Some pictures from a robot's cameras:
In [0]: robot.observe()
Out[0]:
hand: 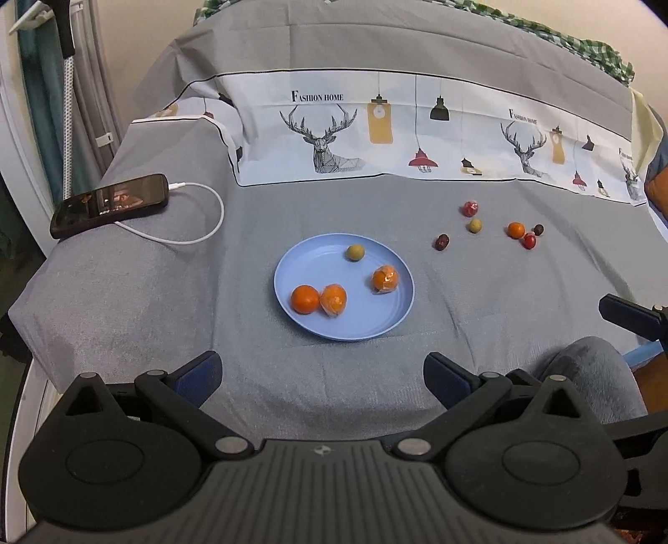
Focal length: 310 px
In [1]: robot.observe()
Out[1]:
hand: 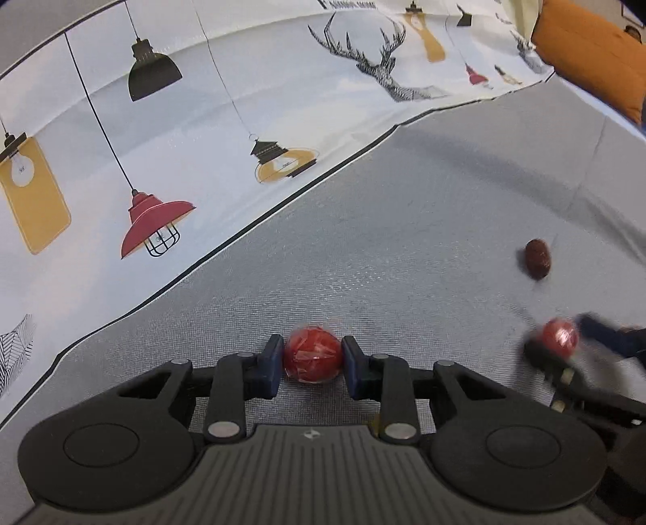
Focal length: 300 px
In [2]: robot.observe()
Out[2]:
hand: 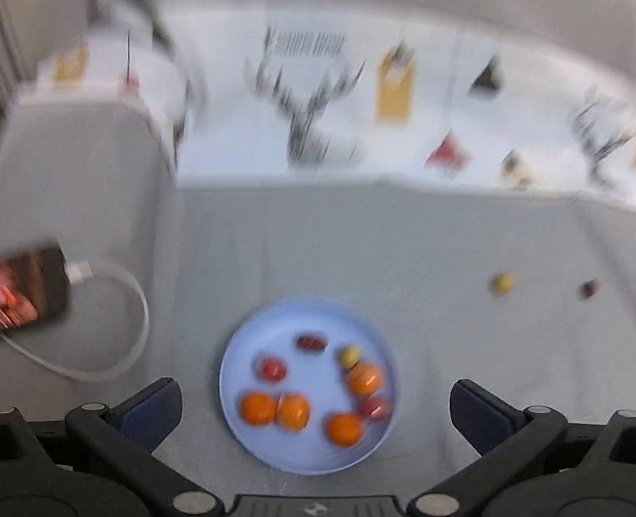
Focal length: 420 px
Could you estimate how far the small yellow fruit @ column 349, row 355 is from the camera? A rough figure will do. 464 mm
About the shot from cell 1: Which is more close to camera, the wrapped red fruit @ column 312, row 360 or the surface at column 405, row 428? The surface at column 405, row 428
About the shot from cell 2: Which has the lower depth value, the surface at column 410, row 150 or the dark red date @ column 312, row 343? The dark red date @ column 312, row 343
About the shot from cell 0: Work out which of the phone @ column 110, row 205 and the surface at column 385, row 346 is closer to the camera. The phone @ column 110, row 205
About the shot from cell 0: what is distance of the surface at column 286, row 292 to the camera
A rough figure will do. 436 mm
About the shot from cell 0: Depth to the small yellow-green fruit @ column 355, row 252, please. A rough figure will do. 485 mm
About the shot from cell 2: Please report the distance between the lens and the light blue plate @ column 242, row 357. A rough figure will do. 449 mm
